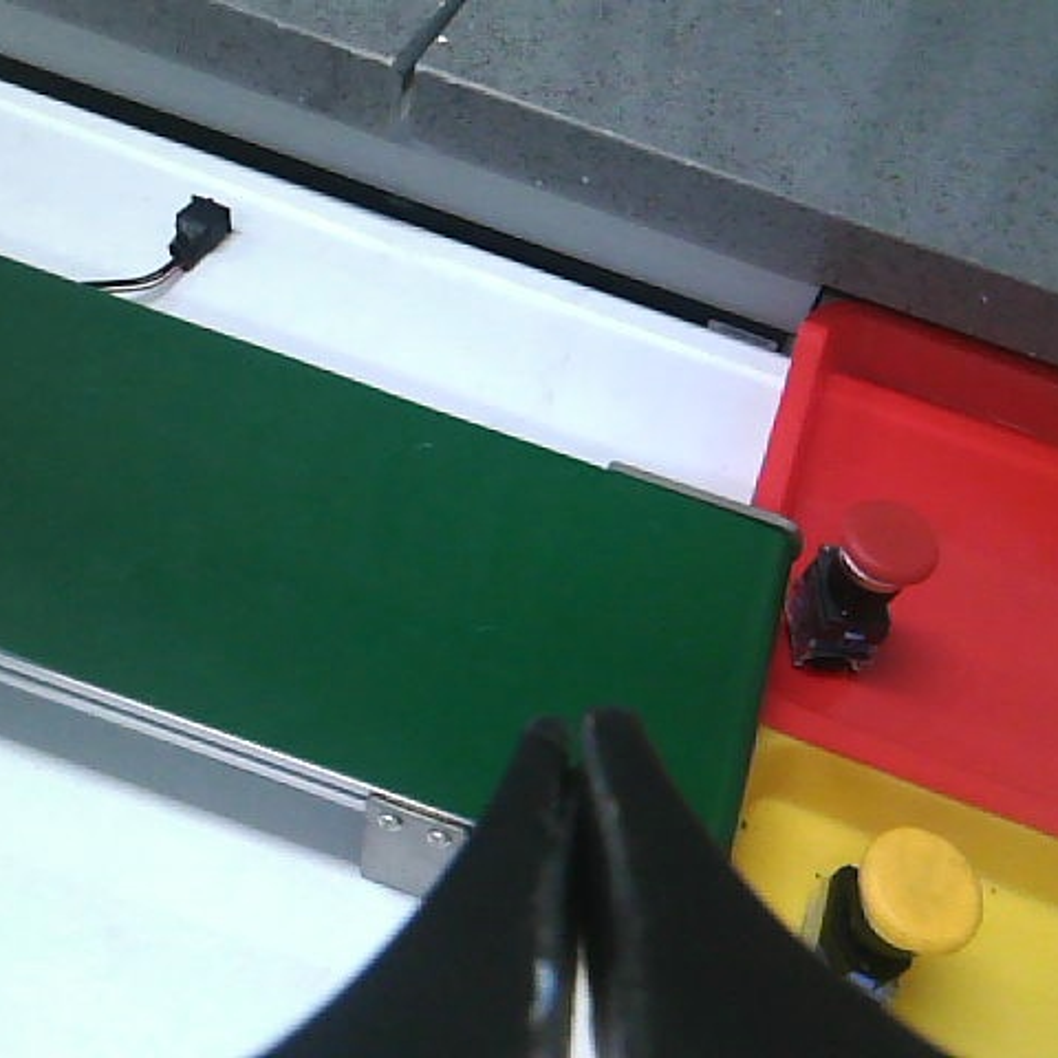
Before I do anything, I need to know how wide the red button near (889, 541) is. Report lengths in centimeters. approx. 3.6cm
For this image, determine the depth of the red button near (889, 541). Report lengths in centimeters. approx. 40.5cm
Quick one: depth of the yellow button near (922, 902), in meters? approx. 0.327m
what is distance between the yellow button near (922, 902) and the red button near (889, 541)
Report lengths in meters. approx. 0.132m
